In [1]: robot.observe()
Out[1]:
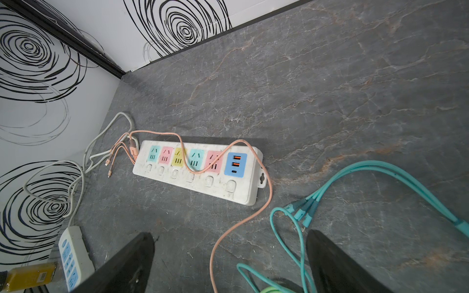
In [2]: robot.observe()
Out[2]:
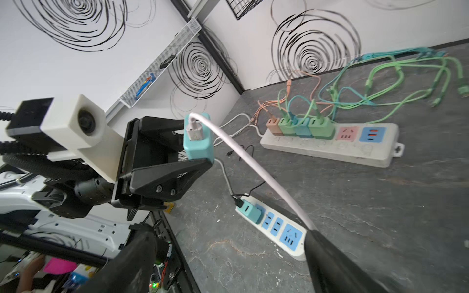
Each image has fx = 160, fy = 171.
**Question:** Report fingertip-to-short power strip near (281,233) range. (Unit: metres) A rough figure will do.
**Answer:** About 0.27 m.

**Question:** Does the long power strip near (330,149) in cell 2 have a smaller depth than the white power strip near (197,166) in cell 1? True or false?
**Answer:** False.

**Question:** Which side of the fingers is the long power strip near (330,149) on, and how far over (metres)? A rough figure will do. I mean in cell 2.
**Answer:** 0.22 m right.

